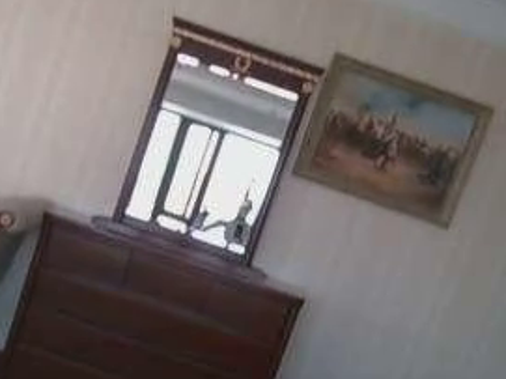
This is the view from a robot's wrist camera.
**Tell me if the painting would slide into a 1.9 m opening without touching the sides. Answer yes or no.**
yes

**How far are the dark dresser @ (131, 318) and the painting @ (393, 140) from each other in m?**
1.52 m

